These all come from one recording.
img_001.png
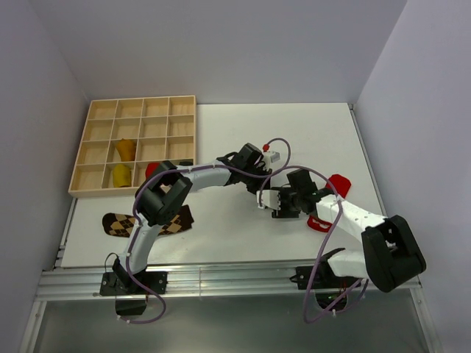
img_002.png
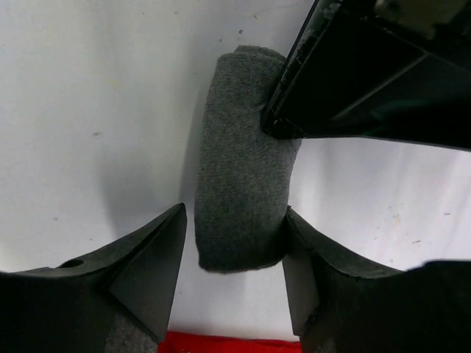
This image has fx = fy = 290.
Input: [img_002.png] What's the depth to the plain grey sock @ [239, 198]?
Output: 12.1 centimeters.
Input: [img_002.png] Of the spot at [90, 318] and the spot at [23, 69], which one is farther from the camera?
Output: The spot at [23, 69].
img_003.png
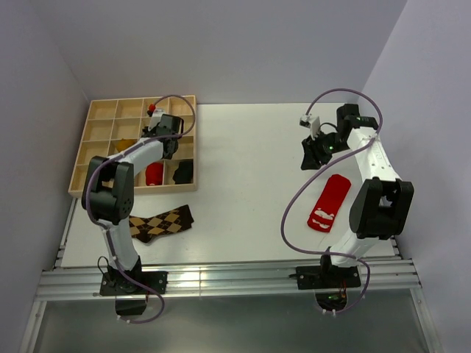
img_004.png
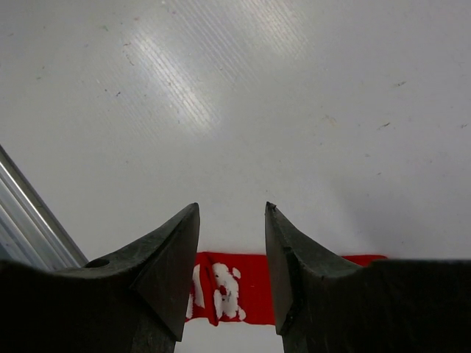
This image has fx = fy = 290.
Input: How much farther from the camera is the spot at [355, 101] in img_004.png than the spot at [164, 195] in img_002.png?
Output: 10.6 centimeters.
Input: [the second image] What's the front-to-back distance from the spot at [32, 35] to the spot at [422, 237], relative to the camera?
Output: 15.1 centimeters.
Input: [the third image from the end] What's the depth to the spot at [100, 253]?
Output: 8.5 centimeters.
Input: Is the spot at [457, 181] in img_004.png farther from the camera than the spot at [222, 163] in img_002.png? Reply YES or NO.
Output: YES.
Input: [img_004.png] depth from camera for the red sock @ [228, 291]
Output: 31.6 centimeters.
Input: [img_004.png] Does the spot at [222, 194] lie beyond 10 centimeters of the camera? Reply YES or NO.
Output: YES.
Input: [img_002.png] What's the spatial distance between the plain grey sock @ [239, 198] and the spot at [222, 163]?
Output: 1.6 centimeters.
